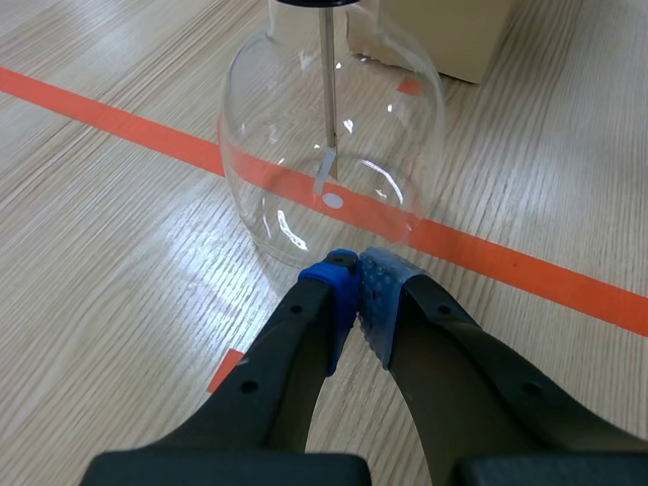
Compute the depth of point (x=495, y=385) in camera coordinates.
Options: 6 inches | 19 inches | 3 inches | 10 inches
3 inches
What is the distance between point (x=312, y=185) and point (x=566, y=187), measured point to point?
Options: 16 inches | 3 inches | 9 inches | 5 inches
5 inches
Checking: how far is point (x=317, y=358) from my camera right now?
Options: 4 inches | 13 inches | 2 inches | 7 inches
4 inches
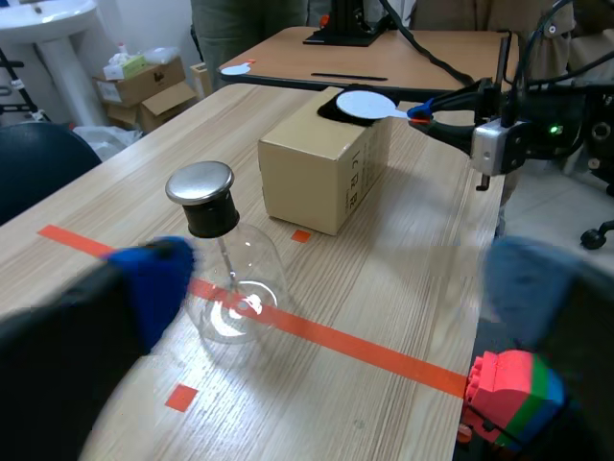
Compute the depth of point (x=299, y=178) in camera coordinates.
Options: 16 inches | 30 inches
16 inches
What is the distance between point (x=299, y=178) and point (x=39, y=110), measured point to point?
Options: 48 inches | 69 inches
69 inches
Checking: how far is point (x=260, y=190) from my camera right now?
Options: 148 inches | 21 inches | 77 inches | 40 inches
21 inches
